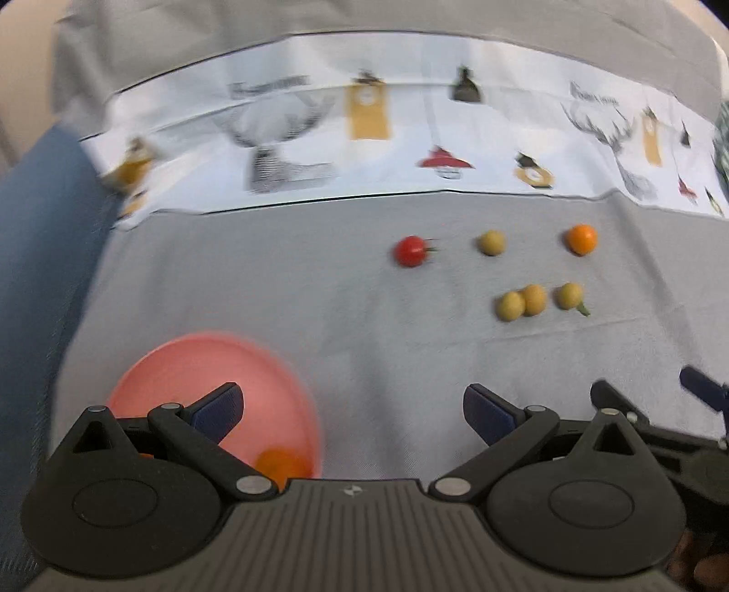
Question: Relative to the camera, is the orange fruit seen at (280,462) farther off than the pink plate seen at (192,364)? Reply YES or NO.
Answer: NO

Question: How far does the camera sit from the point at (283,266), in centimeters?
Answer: 35.2 cm

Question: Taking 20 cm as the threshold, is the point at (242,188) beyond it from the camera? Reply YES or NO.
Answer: YES

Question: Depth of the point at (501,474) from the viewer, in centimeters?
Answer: 6.3 cm

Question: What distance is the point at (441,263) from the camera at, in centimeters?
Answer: 34.7 cm

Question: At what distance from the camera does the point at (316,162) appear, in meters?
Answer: 0.446 m

